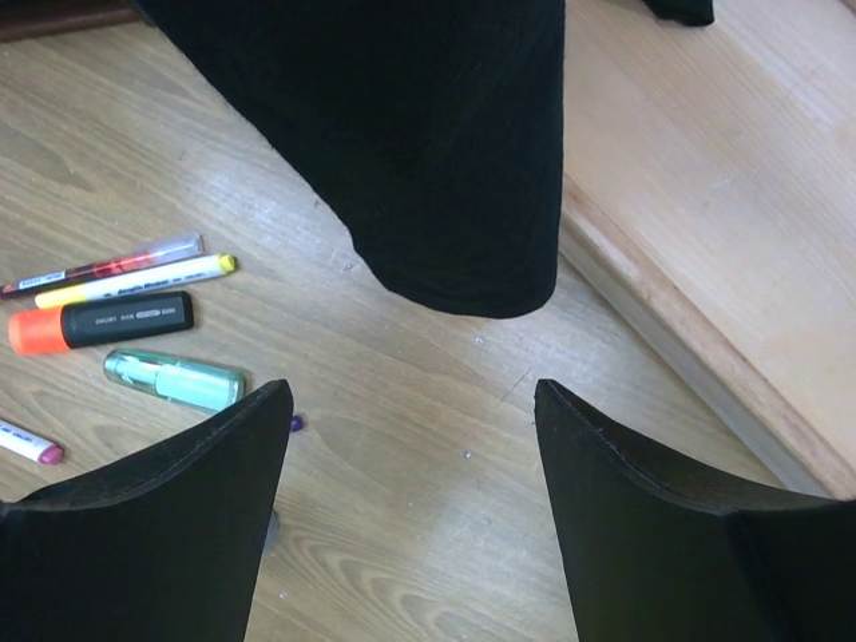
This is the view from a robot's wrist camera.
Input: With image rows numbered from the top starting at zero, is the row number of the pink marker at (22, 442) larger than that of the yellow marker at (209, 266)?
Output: yes
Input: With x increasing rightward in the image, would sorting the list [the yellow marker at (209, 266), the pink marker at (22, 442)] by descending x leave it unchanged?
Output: yes
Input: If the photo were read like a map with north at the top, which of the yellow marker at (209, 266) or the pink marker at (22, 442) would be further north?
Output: the yellow marker
